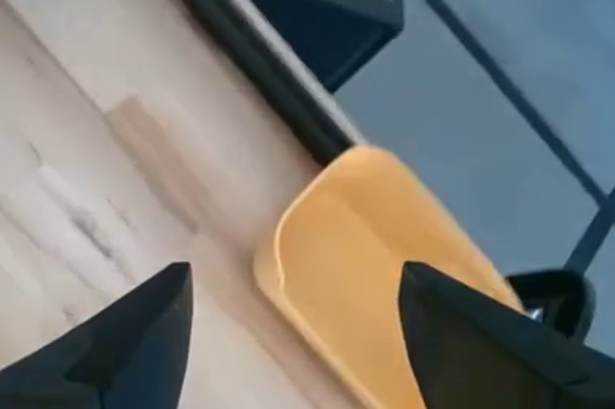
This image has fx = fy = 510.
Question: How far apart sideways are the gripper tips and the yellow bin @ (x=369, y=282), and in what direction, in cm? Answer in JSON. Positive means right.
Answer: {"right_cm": 6.8}

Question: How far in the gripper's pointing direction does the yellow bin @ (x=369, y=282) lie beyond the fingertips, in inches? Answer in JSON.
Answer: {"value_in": 7.4}

